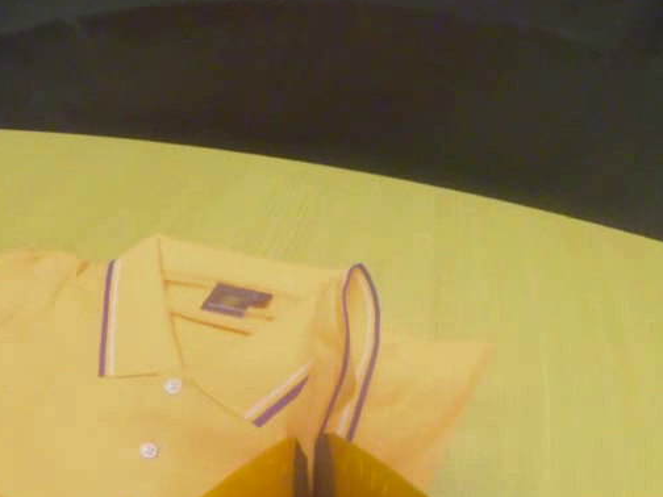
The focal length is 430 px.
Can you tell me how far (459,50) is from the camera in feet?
1.122

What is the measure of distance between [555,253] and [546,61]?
207mm

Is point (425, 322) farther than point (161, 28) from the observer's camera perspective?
No

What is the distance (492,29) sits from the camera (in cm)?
32.1

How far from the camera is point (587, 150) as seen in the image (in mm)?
368

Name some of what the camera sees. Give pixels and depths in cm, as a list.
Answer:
- orange polo shirt (32, 420): 17.9 cm
- wooden table (624, 431): 20.4 cm

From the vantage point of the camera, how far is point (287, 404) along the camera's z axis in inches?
8.62

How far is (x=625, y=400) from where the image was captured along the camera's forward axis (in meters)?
0.226

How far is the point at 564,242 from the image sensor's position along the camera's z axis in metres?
0.376

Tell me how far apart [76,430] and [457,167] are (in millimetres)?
418

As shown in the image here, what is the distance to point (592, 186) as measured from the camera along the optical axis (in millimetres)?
389

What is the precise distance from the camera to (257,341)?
0.820ft

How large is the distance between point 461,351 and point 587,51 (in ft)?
1.090

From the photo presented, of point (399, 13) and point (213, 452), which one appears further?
point (399, 13)

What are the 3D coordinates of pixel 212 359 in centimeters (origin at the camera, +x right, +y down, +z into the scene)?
(-7.0, 7.5, 23.6)

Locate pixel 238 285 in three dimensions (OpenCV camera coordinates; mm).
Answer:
(-65, 30, 289)

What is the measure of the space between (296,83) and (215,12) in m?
0.128
